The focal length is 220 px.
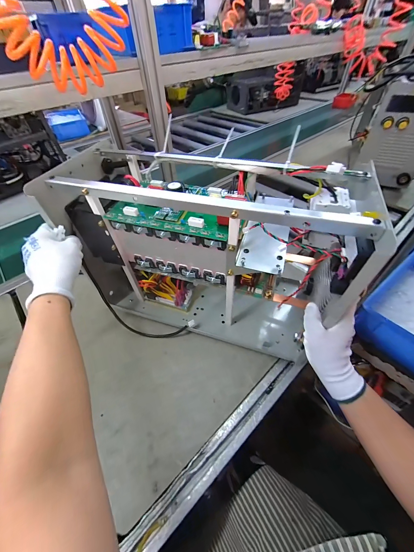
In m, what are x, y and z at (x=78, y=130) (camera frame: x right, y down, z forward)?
(-0.830, -0.938, 1.399)

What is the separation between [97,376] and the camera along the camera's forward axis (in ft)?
1.45

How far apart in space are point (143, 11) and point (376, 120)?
76.5cm

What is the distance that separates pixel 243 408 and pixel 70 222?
44.9 cm

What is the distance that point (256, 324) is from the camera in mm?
472

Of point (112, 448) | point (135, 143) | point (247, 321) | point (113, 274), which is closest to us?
point (112, 448)

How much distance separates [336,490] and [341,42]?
6.265 feet

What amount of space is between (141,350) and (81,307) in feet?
0.58

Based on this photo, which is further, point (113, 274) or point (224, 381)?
point (113, 274)

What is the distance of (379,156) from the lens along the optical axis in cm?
78.0

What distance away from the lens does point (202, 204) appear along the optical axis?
0.887ft

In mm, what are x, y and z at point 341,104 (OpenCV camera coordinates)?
(1061, -1346, 1709)

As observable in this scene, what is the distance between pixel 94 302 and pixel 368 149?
1.05m

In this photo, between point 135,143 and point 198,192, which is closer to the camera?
point 198,192

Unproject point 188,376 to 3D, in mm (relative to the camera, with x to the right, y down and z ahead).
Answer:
(-38, 200, 432)

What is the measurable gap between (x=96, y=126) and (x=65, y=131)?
24.3cm

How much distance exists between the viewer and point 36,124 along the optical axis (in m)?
0.97

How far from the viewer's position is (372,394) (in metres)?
0.32

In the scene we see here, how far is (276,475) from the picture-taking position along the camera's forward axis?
46.3cm

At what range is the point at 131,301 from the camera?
53.0 centimetres

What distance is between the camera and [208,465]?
346 mm

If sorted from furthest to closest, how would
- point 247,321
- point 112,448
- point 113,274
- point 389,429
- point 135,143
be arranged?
1. point 135,143
2. point 113,274
3. point 247,321
4. point 112,448
5. point 389,429

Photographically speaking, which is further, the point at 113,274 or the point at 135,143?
the point at 135,143
